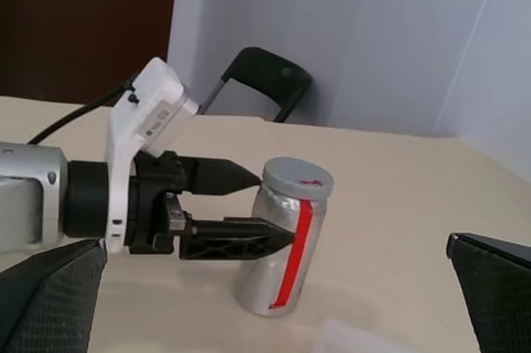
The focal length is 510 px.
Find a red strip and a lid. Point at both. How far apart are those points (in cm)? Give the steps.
Red strip: at (306, 211), depth ≈ 33.4 cm
Lid: at (294, 178), depth ≈ 33.4 cm
Offset in the image plane ≈ 2.3 cm
Depth offset = 33.4 − 33.4 = 0.0 cm
Total distance = √(offset in the image plane² + depth offset²) = √(2.3² + 0.0²) = 2.3 cm
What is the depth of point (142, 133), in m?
0.278
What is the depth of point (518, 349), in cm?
7.8
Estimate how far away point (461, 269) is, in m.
0.099
